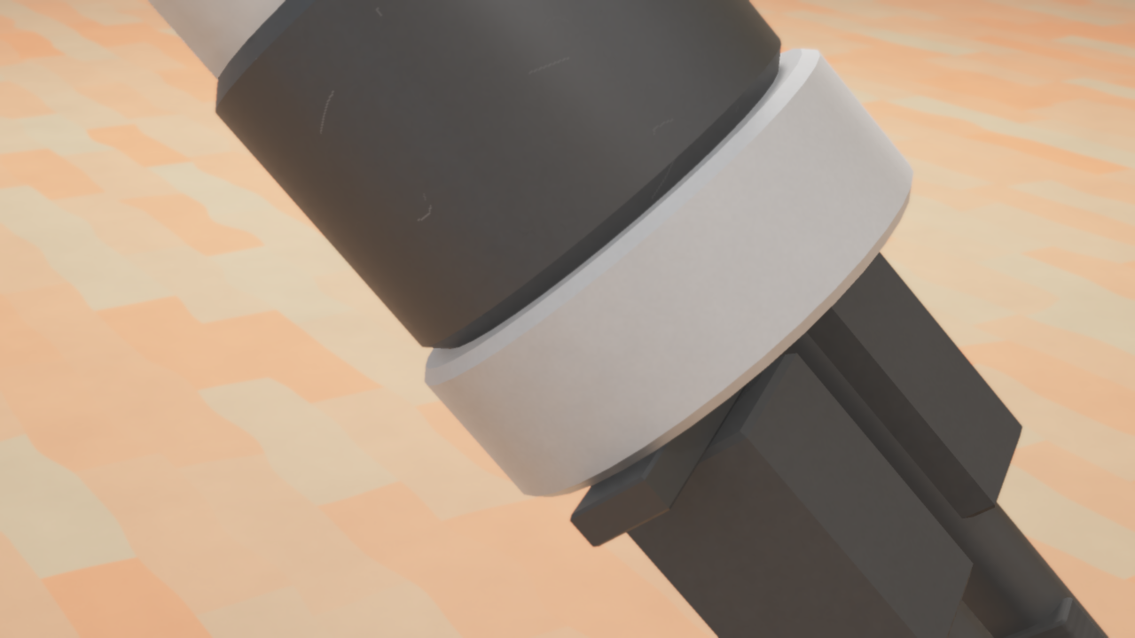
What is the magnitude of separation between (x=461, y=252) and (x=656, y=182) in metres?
0.028

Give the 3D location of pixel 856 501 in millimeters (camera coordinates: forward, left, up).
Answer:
(229, -41, -26)

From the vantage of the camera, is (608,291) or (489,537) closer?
(608,291)

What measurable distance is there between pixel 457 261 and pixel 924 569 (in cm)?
8.1

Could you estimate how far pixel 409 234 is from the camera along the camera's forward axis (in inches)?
8.56

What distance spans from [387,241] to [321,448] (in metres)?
0.568

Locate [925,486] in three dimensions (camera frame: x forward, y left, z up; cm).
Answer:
(25.6, -5.7, -2.7)

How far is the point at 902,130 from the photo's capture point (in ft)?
4.599

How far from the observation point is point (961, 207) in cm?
118.4

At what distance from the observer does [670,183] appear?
213 mm

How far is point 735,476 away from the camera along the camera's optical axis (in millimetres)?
223

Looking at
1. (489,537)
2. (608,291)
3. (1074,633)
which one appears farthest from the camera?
(489,537)

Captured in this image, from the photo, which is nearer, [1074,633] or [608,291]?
[608,291]

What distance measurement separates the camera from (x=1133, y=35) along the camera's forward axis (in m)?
1.854

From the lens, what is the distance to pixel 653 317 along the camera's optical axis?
0.686 feet

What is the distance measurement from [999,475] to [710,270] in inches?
3.04

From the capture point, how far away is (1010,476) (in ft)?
2.507

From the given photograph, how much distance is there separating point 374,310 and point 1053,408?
0.389 metres

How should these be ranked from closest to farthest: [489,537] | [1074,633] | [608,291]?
[608,291] → [1074,633] → [489,537]

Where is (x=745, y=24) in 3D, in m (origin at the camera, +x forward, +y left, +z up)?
(0.225, -0.025, 0.041)

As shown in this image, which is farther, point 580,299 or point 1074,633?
point 1074,633

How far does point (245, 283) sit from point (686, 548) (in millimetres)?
794

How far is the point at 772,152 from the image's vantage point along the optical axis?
0.212 metres
